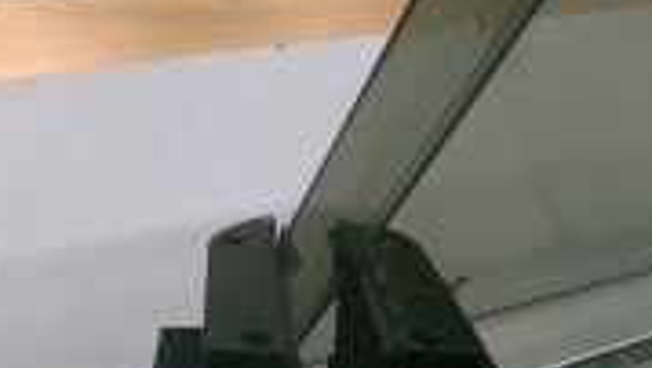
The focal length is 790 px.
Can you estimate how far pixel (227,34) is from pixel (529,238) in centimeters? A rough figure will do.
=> 26
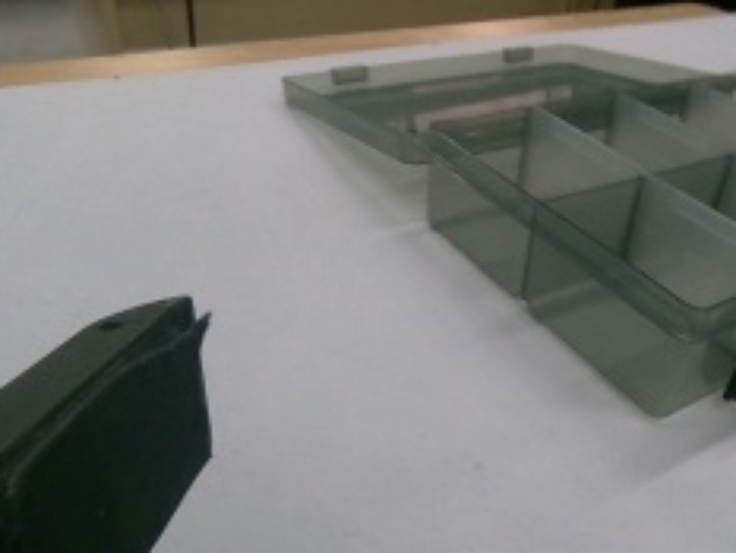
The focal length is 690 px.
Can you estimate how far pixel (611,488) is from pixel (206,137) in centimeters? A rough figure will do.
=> 25
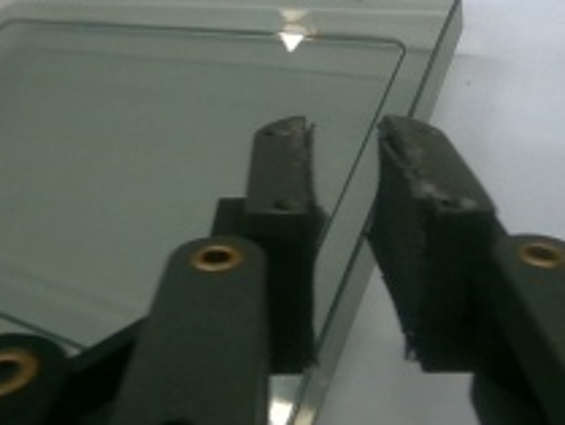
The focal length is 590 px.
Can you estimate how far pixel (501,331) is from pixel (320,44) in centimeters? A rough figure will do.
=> 14
